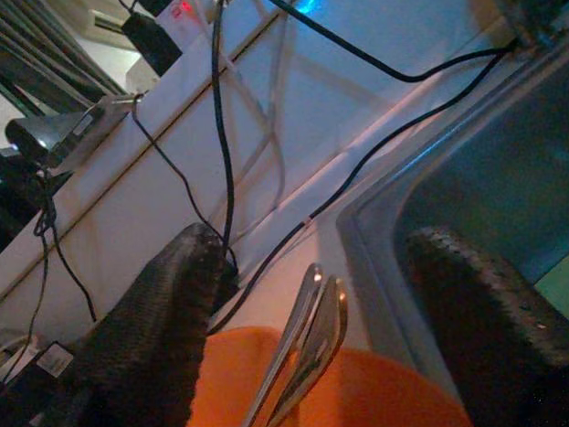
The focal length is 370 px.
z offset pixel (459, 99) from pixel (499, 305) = 31.7 centimeters.
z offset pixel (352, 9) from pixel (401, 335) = 16.9 centimeters.
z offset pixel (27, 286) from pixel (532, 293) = 44.8 centimeters.
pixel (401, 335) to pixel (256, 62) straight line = 31.1 centimeters.
